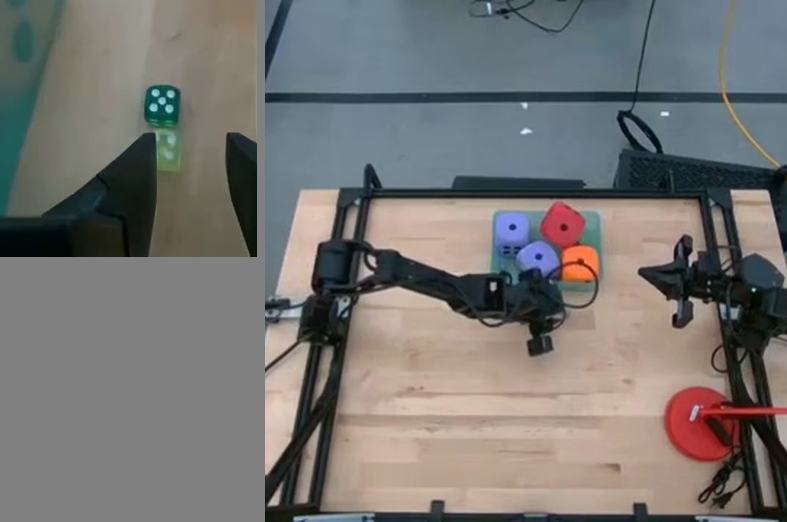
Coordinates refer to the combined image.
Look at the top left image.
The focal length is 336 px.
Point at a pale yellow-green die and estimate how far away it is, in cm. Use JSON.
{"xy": [167, 151], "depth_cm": 12.8}
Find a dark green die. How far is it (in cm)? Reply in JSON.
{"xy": [162, 104], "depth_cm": 12.8}
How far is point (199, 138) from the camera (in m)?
0.130
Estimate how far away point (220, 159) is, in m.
0.126
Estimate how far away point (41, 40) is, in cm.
14.0
